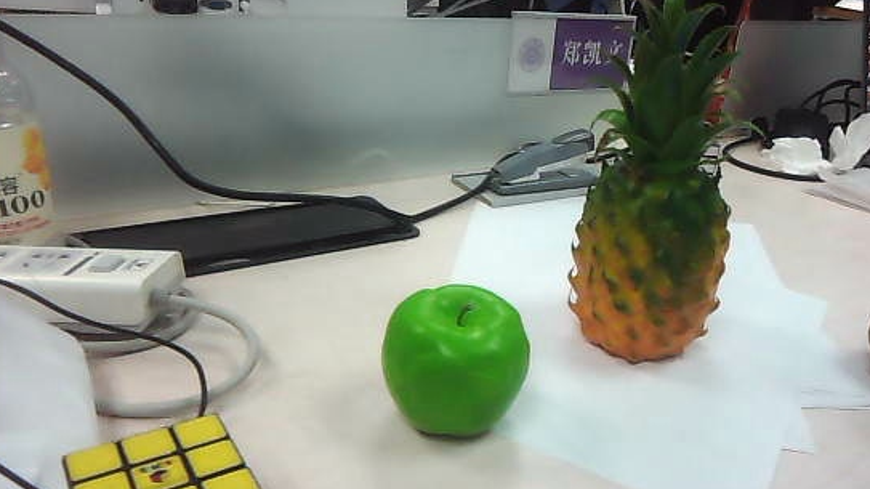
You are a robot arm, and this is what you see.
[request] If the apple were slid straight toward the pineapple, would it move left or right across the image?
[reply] right
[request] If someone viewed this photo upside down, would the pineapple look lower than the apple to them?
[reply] yes
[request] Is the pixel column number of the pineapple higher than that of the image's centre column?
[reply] yes
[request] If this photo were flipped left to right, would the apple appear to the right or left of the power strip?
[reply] left
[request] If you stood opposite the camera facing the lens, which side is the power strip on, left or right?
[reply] right
